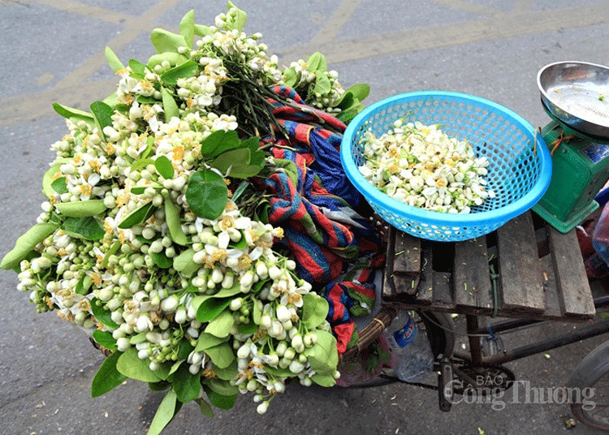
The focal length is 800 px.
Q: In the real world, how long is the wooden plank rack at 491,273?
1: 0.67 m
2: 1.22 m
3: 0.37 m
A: 3
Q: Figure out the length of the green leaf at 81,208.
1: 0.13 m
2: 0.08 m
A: 2
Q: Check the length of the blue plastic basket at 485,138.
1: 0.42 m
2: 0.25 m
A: 1
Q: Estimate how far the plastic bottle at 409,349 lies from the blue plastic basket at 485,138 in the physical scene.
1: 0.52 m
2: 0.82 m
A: 1
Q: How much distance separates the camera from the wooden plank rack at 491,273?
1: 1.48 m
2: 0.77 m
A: 1
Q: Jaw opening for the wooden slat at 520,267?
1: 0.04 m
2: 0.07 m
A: 2
